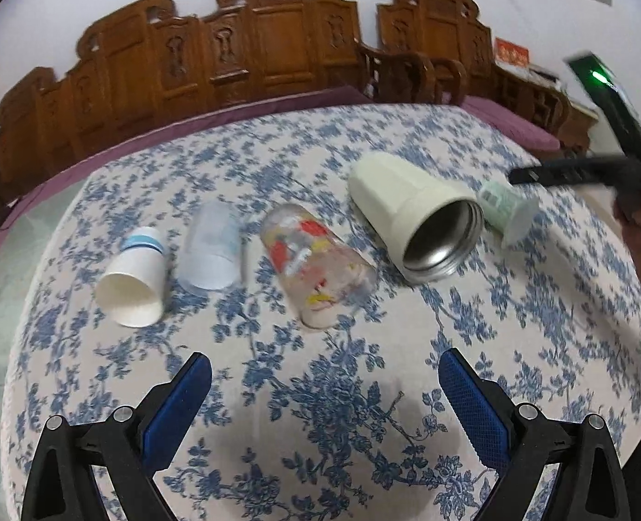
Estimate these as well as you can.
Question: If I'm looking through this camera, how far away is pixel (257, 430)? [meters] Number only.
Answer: 0.170

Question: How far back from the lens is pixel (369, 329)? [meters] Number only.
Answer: 0.224

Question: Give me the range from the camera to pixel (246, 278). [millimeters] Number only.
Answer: 266

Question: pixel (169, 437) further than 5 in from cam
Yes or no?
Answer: no

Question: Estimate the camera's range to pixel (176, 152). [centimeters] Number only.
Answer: 49.1

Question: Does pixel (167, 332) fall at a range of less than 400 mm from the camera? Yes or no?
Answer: yes

